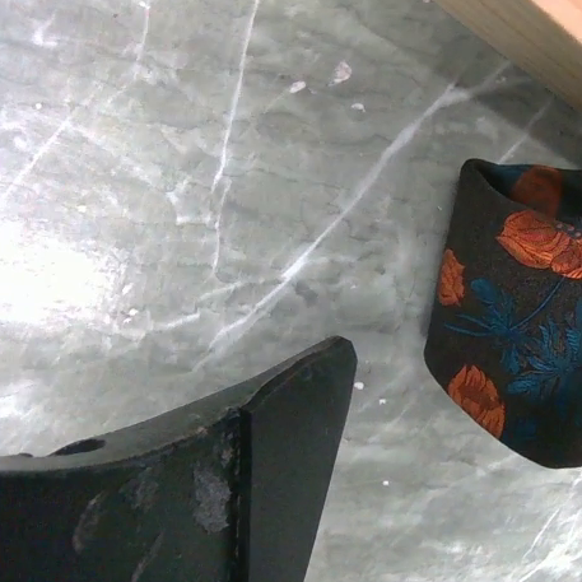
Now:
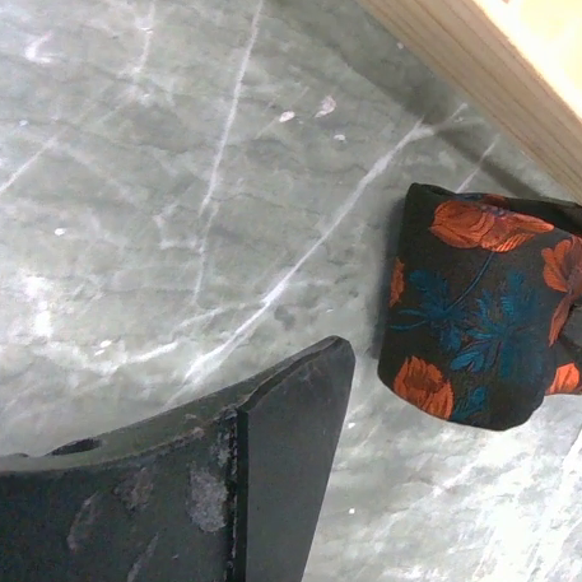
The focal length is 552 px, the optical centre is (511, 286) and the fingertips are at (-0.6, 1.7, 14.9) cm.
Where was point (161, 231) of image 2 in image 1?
[175, 207]
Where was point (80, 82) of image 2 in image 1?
[86, 63]
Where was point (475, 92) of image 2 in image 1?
[519, 55]
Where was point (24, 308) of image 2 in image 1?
[60, 277]
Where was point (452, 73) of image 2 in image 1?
[489, 34]
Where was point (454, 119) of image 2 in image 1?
[494, 79]
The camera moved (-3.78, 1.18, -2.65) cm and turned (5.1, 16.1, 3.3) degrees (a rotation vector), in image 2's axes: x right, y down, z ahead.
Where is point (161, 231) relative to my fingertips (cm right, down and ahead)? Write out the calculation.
In image 1: (175, 207)
Lens distortion: small
Without the rotation = (175, 207) rotated by (-5.1, -16.1, -3.3) degrees = (-89, 272)
Parallax in x = -89 - 161 = -250 px
Pixels from centre = -89 - 511 = -600 px
Depth = (focal length * move right - pixels from centre * move ahead) / parallax = (552 * (-3.78) - (-600) * (-2.65)) / (-250) = (-2086.56 - 1590) / (-250) = -3676.56 / (-250) = 14.7 cm
Right of the camera: about -9.5 cm
Down from the camera: about -1.5 cm
From the fingertips = (right, down, depth) - fingertips = (-9.5, -1.5, 14.7) - (-0.6, 1.7, 14.9) = (-8.9, -3.2, -0.2) cm
Is that point where the fingertips would close? no
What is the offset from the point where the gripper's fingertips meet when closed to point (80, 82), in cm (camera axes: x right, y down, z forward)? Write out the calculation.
In image 1: (86, 63)
Lens distortion: small
Without the rotation = (86, 63) rotated by (-5.1, -16.1, -3.3) degrees = (-231, 92)
Parallax in x = -231 - 80 = -311 px
Pixels from centre = -231 - 511 = -742 px
Depth = (focal length * move right - pixels from centre * move ahead) / parallax = (552 * (-3.78) - (-742) * (-2.65)) / (-311) = (-2086.56 - 1966.3) / (-311) = -4052.86 / (-311) = 13.0 cm
Right of the camera: about -10.3 cm
Down from the camera: about -4.9 cm
From the fingertips = (right, down, depth) - fingertips = (-10.3, -4.9, 13.0) - (-0.6, 1.7, 14.9) = (-9.7, -6.6, -1.9) cm
Is that point where the fingertips would close? no
